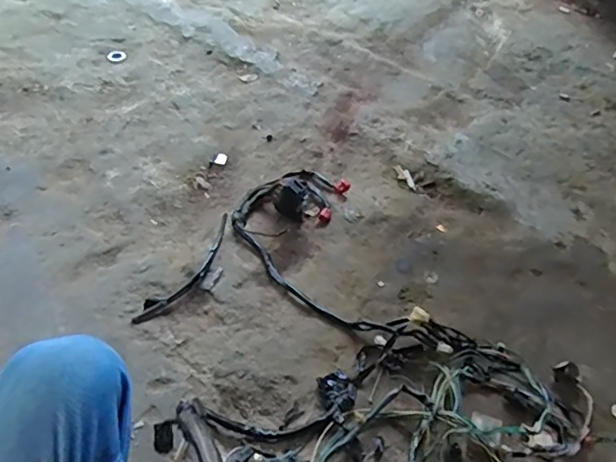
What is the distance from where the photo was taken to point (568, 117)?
1344mm

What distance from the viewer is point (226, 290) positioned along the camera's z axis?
0.969 metres

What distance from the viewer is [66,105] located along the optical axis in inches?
50.37

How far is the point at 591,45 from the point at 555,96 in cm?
24.0

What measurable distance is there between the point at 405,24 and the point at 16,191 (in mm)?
1166

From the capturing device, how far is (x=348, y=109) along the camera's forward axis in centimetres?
132.8

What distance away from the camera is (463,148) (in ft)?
4.108

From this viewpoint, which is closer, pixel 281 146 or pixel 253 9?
pixel 281 146

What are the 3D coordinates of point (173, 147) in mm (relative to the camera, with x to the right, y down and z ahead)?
(-296, -183, 1212)

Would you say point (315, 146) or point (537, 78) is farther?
point (537, 78)

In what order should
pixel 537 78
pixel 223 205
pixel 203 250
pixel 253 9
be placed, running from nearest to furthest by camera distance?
pixel 203 250, pixel 223 205, pixel 537 78, pixel 253 9

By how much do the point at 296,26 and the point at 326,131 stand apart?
0.489 m

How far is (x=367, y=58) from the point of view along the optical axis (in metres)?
1.507

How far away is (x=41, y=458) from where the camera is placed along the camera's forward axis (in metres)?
0.419

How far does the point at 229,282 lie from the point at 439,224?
1.439 feet

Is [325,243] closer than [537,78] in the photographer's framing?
Yes

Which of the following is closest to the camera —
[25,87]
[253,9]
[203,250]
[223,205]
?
[203,250]

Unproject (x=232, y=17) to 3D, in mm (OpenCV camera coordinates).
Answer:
(-211, -598, 1548)

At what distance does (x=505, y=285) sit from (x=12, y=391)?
831 millimetres

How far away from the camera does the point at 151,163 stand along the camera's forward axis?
1182mm

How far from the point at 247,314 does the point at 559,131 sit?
872mm

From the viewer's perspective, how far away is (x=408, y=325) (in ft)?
2.966

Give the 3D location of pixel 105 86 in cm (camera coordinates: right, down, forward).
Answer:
(-49.1, -35.2, 133.9)
